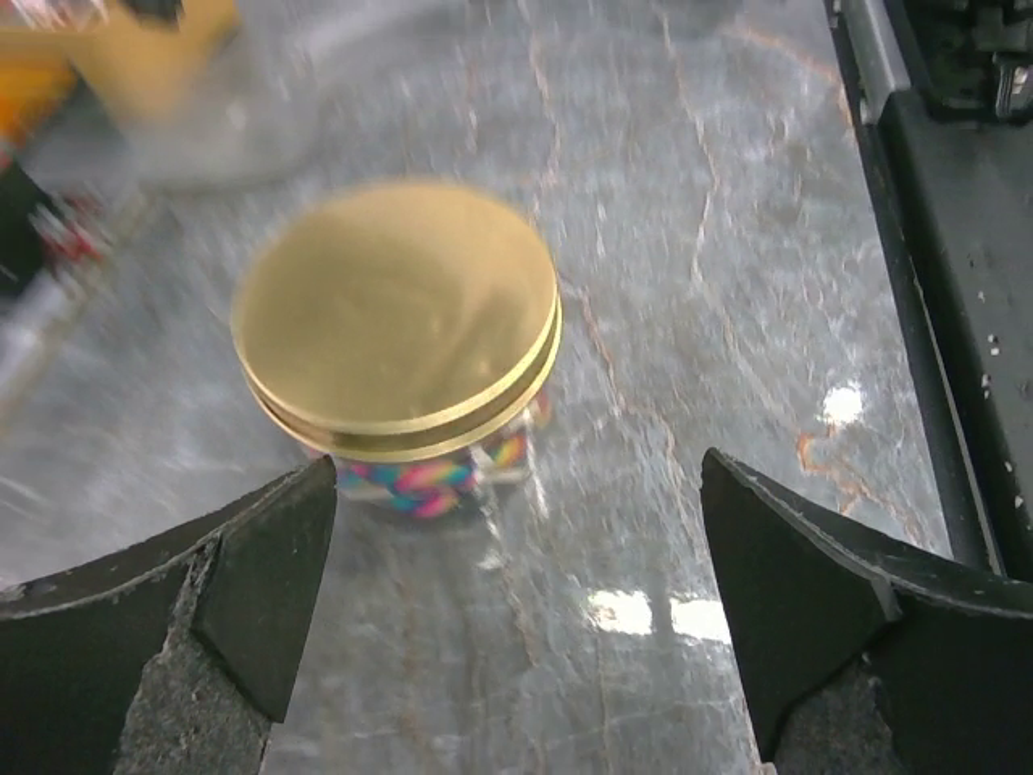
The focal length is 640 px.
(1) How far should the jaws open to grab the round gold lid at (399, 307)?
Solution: It measures about 0.078 m.
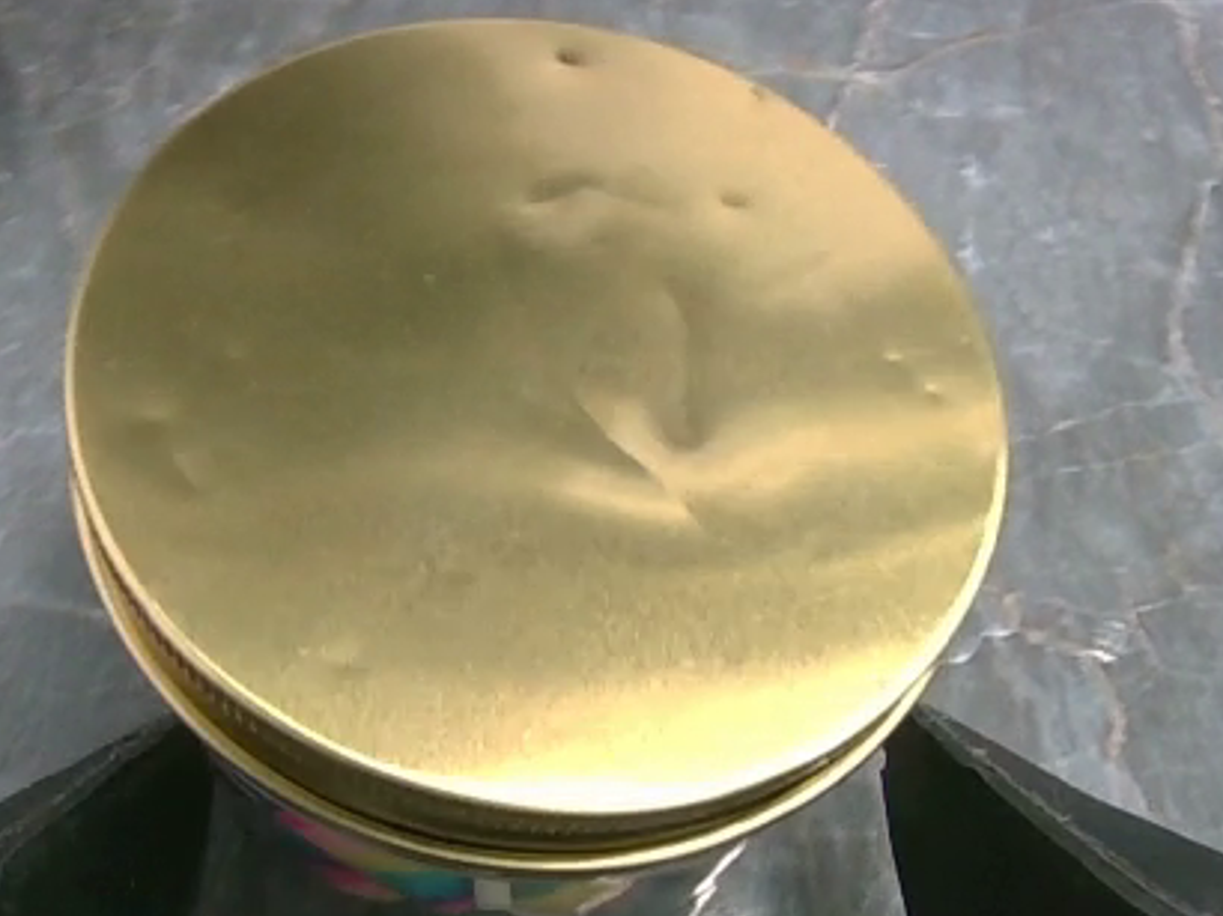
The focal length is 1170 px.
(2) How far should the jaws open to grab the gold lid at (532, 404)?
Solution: It measures about 0.079 m.
